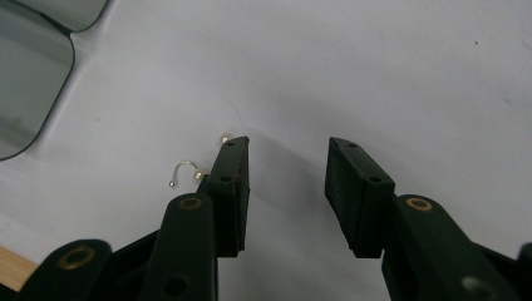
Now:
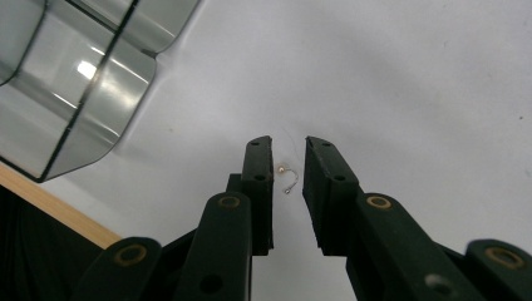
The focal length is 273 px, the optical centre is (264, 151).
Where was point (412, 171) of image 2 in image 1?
[377, 122]
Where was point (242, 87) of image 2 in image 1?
[172, 60]
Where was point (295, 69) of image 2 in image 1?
[225, 34]
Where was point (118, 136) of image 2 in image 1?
[35, 132]
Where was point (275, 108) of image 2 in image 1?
[210, 77]
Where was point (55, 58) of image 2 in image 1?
out of view
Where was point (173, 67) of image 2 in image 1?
[96, 51]
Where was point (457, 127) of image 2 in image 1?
[411, 66]
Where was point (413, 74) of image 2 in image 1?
[349, 20]
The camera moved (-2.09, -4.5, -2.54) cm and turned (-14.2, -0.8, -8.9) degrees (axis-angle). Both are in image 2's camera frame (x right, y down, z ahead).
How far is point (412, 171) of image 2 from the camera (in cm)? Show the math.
Match in image 1: (377, 122)
Lens distortion: small
With the camera's turn undone = (377, 122) rotated by (14.2, 0.8, 8.9) degrees = (396, 70)
Shift in y = 70 - 171 = -101 px
Pixels from centre = 70 - 151 = -81 px
Depth = (focal length * move down - pixels from centre * move ahead) / shift = (273 * (-4.5) - (-81) * (-2.54)) / (-101) = (-1228.5 - 205.74) / (-101) = -1434.24 / (-101) = 14.2 cm
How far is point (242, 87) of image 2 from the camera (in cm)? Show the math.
Match in image 1: (172, 60)
Lens distortion: small
With the camera's turn undone = (172, 60) rotated by (14.2, 0.8, 8.9) degrees = (187, -38)
Shift in y = -38 - 87 = -125 px
Pixels from centre = -38 - 151 = -189 px
Depth = (focal length * move down - pixels from centre * move ahead) / shift = (273 * (-4.5) - (-189) * (-2.54)) / (-125) = (-1228.5 - 480.06) / (-125) = -1708.56 / (-125) = 13.7 cm
